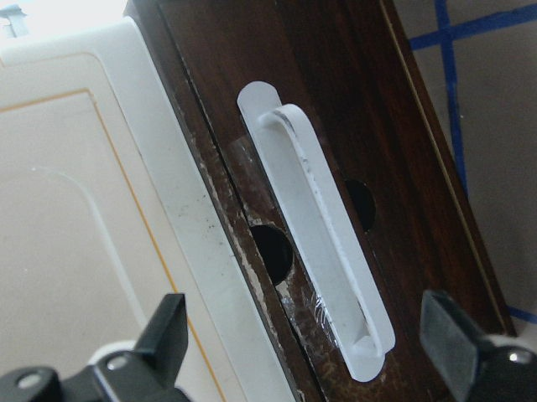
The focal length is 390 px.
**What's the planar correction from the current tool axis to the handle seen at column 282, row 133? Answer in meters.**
left: 0.009 meters / up: 0.061 meters

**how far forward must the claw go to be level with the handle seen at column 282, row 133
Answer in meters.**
0.096 meters

